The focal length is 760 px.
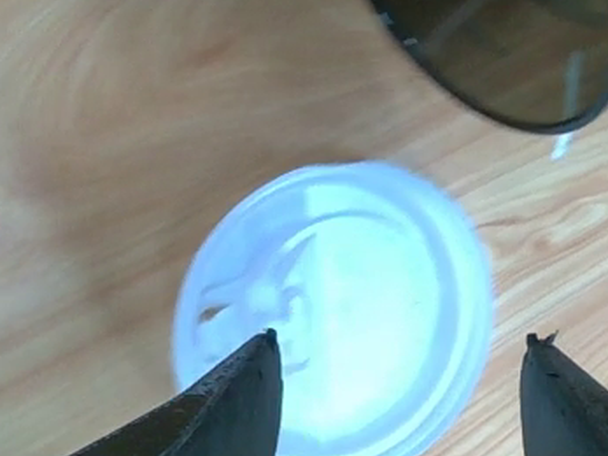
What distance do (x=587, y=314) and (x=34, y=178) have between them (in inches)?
6.90

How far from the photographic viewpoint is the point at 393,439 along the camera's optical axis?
225mm

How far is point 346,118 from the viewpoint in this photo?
216 millimetres

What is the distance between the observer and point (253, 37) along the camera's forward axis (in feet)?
0.675

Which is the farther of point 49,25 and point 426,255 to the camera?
point 426,255

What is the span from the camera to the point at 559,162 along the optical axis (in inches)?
9.29

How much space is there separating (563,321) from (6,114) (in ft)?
0.578

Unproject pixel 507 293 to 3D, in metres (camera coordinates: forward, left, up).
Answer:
(0.239, -0.066, -0.021)

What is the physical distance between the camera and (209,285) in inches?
8.20

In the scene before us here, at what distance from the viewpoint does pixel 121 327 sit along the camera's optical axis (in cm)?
20.8

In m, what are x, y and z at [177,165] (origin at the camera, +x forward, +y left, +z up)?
(0.206, 0.032, 0.016)

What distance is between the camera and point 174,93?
0.666ft

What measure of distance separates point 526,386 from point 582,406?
35 mm

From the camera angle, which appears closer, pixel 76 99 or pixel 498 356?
pixel 76 99

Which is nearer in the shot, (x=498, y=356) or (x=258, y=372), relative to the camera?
(x=258, y=372)

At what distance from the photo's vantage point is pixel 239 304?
21.1 centimetres

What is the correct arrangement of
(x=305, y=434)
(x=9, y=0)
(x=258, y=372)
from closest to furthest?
(x=258, y=372) → (x=9, y=0) → (x=305, y=434)

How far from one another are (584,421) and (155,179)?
138mm

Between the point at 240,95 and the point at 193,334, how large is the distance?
2.57 inches

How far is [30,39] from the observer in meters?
0.193

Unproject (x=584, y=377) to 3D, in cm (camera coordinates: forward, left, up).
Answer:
(11.3, -4.4, -2.3)

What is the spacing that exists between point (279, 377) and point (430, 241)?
0.316 feet

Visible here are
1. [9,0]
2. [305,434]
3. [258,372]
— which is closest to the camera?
[258,372]
